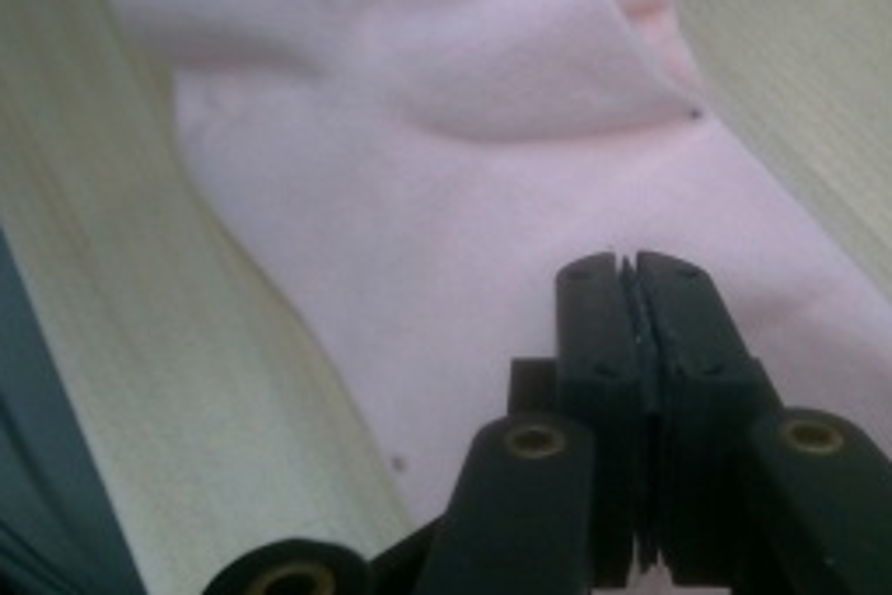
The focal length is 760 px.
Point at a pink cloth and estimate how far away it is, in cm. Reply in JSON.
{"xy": [449, 131], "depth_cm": 13.1}
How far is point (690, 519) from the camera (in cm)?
7.3
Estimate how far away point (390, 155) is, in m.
0.133
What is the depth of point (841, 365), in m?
0.106
